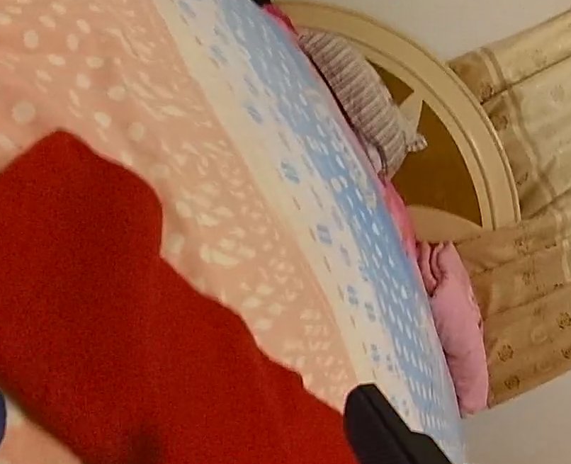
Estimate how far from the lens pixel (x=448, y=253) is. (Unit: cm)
162.1 centimetres

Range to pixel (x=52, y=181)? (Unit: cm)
12.2 centimetres

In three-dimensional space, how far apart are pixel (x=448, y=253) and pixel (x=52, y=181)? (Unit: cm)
166.3 centimetres

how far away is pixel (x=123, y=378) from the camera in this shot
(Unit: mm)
114 millimetres

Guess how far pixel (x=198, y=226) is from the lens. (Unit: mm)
204 millimetres

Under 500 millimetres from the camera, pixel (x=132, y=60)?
yep

